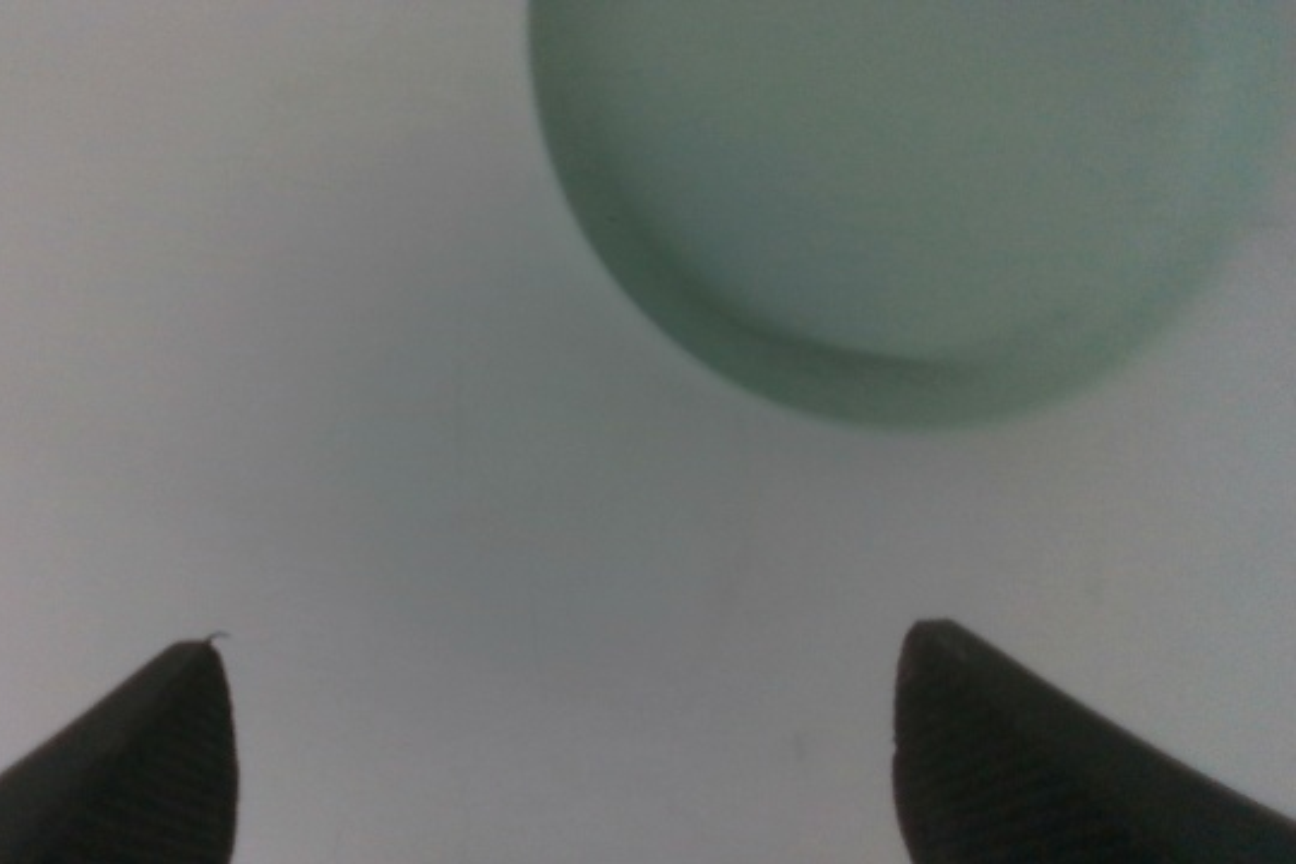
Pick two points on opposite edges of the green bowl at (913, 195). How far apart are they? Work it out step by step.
Real size ≈ 17.5 cm
Edge pixels: (574, 214), (1242, 214)
Apparent size = 1242 - 574 = 668 px
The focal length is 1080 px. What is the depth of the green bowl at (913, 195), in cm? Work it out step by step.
Distance = focal length * real size / apparent size = 1080 * 17.5 / 668 = 28.3 cm
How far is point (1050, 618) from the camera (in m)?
0.283
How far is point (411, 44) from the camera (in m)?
0.266
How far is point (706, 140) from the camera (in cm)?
27.1
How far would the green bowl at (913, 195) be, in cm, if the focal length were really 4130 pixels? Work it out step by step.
Distance = focal length * real size / apparent size = 4130 * 17.5 / 668 = 108.2 cm
